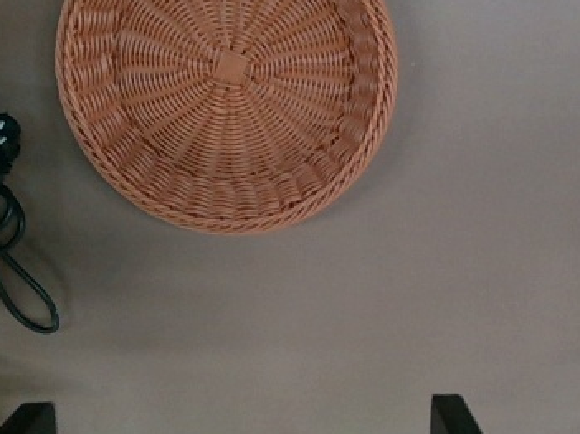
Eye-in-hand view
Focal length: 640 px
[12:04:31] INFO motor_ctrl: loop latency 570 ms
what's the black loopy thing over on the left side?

it's a black cable.

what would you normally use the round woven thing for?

holding things like bread or fruit

Checking: how far is the point at x=147, y=388 from my camera right now (cm)? No need to be exact. Answer in a sentence.

The distance between the camera and the point at x=147, y=388 comes out to 72 cm.

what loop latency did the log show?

570 ms

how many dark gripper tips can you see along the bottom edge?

there are two gripper tips.

